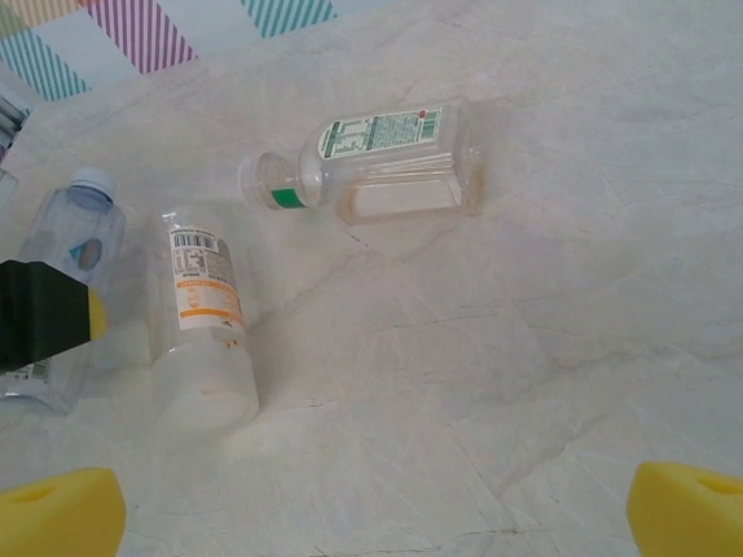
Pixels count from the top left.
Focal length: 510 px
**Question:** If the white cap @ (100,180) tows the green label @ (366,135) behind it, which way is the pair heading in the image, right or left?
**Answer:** Left.

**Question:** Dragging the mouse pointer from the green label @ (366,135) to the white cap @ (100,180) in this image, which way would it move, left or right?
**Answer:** Left.

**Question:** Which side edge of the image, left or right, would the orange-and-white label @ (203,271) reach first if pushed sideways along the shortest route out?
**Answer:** Left.

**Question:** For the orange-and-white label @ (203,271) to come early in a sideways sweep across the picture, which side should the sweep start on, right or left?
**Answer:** Left.

